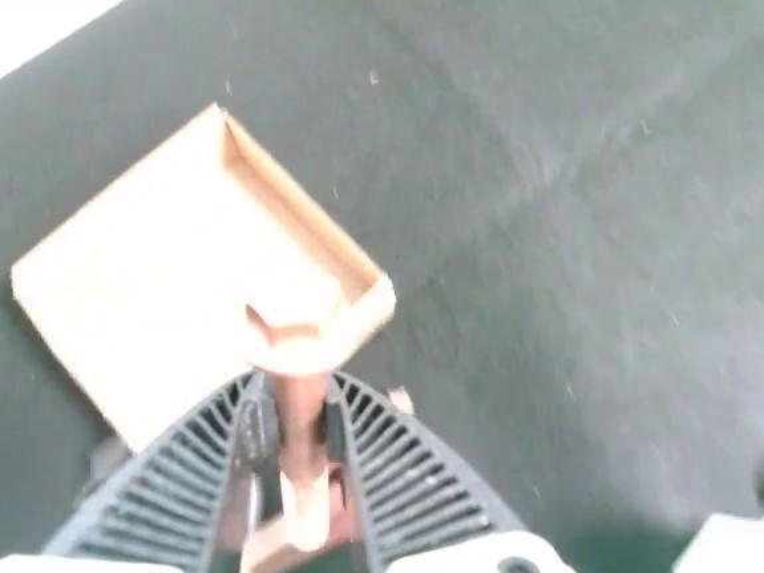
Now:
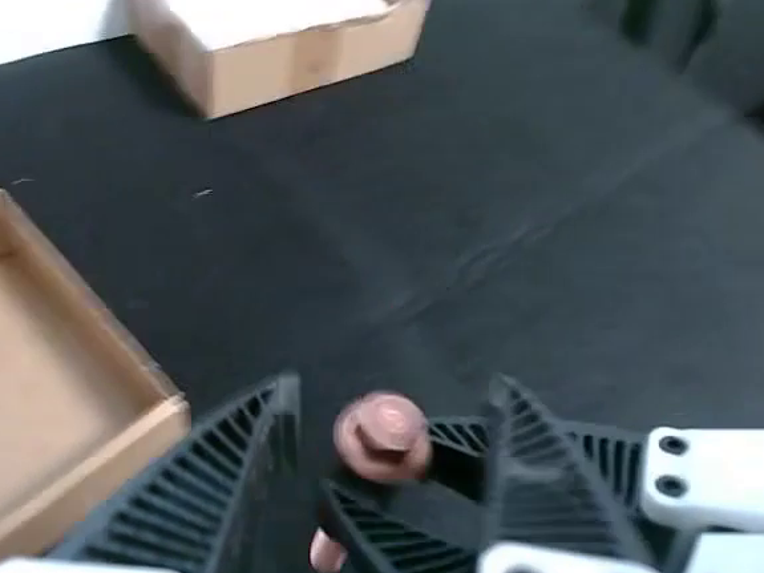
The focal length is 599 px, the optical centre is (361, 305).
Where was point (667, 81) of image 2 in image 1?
out of view
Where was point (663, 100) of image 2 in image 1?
out of view
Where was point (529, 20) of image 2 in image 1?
out of view
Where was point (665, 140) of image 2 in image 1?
out of view
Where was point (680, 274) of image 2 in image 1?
out of view
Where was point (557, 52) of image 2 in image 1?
out of view
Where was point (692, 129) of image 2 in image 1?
out of view
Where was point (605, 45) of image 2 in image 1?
out of view
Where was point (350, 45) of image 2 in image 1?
out of view
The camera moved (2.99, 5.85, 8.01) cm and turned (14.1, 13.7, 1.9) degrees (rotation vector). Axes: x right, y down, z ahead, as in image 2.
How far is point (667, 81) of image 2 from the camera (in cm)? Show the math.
Same point in image 1: out of view, so can't triangulate
Estimated depth: about 49.9 cm
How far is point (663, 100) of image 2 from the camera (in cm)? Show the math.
Same point in image 1: out of view, so can't triangulate
Estimated depth: about 48.2 cm
